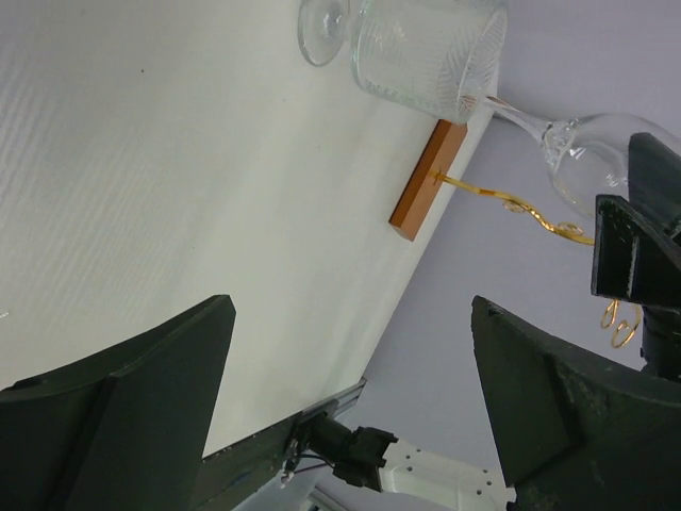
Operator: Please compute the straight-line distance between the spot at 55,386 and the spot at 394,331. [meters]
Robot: I get 0.959 m.
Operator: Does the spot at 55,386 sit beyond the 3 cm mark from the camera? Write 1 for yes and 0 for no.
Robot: 1
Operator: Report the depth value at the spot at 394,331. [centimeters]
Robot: Depth: 100.3 cm.
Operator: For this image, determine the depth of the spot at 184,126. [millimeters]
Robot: 216 mm.
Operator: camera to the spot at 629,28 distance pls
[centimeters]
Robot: I'd estimate 61.9 cm.
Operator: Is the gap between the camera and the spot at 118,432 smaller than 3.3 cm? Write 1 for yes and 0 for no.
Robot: 0
